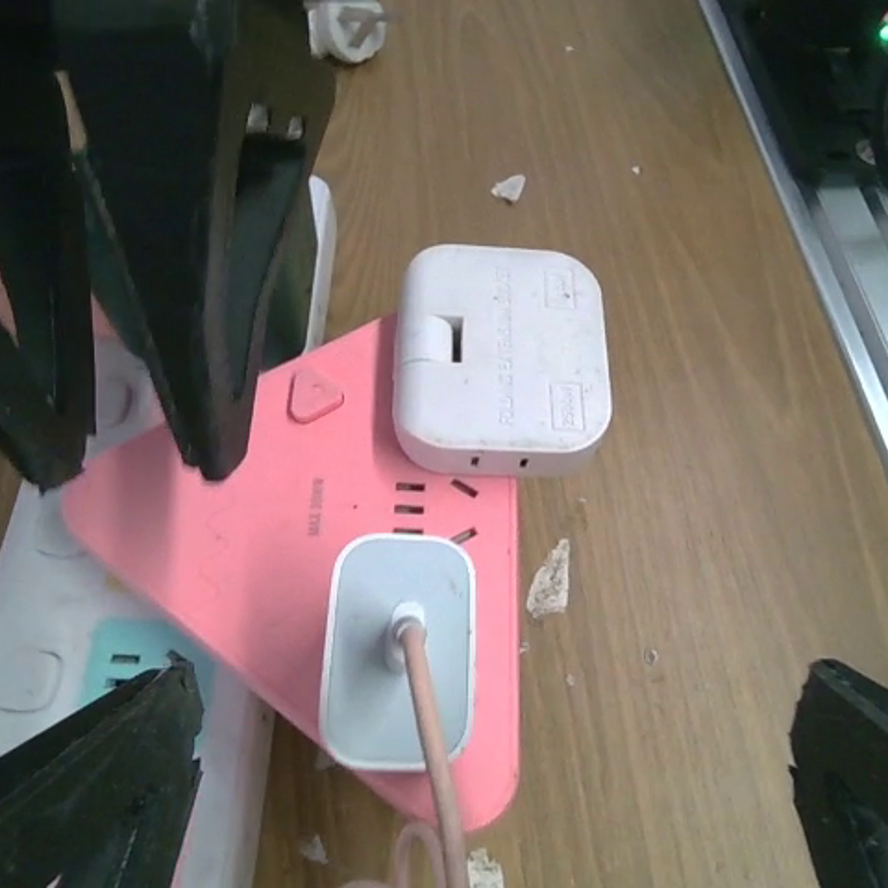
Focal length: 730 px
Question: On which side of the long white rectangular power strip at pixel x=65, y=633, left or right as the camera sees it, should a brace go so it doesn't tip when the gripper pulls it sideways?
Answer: right

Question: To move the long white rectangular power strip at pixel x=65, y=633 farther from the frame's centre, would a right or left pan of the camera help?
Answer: right

